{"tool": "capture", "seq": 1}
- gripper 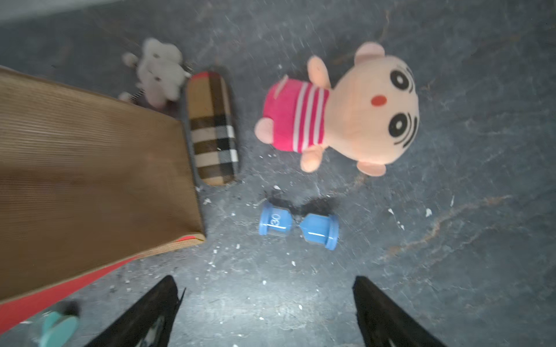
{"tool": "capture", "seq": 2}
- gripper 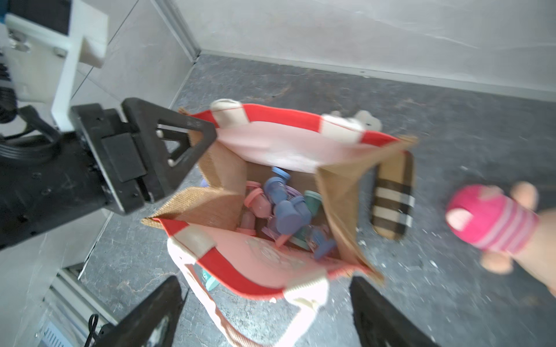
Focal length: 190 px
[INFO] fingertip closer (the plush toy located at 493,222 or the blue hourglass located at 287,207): blue hourglass
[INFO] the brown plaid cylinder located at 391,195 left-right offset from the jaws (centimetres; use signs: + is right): 21.4
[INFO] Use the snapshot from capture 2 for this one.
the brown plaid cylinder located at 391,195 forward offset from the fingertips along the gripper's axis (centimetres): 23.1
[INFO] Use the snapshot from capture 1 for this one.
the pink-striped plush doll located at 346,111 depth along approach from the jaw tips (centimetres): 15.1
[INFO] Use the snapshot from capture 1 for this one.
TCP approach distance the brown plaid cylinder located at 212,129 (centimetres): 20.9
